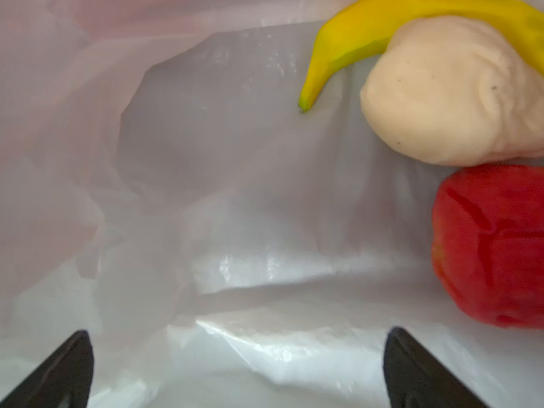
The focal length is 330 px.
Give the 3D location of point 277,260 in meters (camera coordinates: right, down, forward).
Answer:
(0.002, 0.034, 0.231)

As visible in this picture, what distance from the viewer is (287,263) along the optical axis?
229 millimetres

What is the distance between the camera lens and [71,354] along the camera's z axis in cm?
8.3

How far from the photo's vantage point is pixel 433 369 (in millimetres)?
87

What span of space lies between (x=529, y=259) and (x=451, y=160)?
0.150 ft

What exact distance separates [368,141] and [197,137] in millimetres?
124

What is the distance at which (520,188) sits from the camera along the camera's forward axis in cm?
15.4

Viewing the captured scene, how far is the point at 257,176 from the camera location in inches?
9.24

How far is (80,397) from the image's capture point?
0.090 meters

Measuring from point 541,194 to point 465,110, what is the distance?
0.044 metres

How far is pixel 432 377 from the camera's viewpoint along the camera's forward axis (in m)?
0.085

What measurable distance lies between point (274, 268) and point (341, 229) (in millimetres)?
51

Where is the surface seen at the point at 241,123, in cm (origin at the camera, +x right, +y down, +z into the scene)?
(-2.3, -5.6, 23.7)

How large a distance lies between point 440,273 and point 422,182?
5.7 centimetres

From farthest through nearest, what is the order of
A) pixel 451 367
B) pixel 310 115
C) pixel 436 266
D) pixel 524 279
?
1. pixel 310 115
2. pixel 451 367
3. pixel 436 266
4. pixel 524 279

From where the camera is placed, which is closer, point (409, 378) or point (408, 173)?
point (409, 378)

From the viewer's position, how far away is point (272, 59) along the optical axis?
9.08 inches

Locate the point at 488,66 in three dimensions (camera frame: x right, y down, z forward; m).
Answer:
(0.092, -0.056, 0.147)

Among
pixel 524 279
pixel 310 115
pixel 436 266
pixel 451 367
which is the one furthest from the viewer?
pixel 310 115

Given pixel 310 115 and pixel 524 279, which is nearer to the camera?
pixel 524 279

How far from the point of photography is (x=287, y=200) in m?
0.229

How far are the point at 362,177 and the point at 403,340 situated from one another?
0.131m
